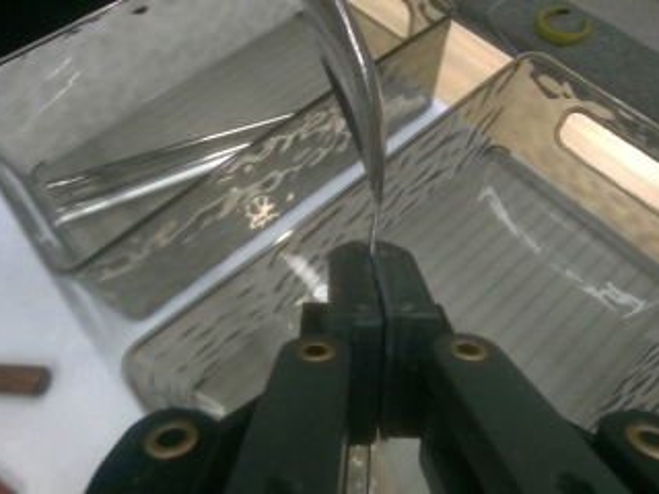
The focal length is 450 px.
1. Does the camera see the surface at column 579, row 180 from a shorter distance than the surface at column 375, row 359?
No
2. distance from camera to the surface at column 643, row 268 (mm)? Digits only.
263
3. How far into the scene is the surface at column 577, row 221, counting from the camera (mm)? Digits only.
278
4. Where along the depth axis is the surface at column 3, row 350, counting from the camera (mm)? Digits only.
257
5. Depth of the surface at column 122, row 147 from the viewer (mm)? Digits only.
321
